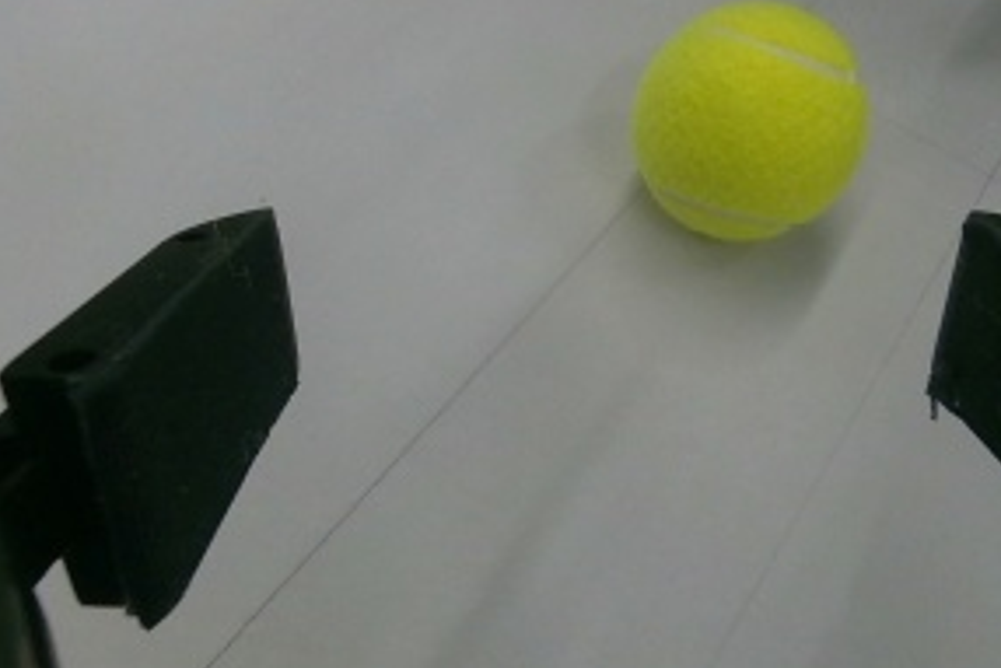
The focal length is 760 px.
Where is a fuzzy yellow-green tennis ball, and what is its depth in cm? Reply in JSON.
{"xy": [750, 110], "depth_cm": 19.2}
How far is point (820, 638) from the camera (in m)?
0.18
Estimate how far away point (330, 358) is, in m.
0.21
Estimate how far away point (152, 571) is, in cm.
7.1
